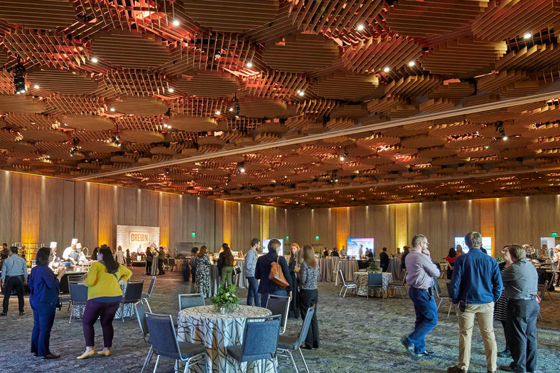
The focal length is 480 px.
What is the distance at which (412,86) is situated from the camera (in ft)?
30.0

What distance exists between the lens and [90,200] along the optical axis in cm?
2384

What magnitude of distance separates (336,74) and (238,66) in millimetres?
1722

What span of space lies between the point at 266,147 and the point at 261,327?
966 cm

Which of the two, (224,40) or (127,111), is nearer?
(224,40)

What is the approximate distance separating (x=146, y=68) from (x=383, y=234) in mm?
28629

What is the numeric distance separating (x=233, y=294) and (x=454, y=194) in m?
24.1

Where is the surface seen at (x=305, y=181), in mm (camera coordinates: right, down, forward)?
(1304, -234, 24615)

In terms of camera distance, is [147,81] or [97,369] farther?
[147,81]

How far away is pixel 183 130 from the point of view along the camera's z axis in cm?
1202

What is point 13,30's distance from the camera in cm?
672

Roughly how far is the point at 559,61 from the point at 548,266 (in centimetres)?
1157

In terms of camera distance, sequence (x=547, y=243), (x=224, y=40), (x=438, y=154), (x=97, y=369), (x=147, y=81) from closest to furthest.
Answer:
(x=97, y=369)
(x=224, y=40)
(x=147, y=81)
(x=438, y=154)
(x=547, y=243)

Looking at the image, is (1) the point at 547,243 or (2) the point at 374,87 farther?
(1) the point at 547,243

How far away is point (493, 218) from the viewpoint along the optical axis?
29.6 meters

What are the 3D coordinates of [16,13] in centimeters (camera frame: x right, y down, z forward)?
(-321, -211, 590)

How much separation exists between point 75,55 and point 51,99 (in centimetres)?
253

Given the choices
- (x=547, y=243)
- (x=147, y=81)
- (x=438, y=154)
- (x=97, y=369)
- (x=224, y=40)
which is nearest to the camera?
(x=97, y=369)

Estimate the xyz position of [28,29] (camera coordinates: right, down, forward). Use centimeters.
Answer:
(-348, -217, 669)

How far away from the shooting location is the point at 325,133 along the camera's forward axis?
12208mm

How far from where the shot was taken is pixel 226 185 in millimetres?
24652

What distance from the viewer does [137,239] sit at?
2602cm

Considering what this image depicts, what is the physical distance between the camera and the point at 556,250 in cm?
1842
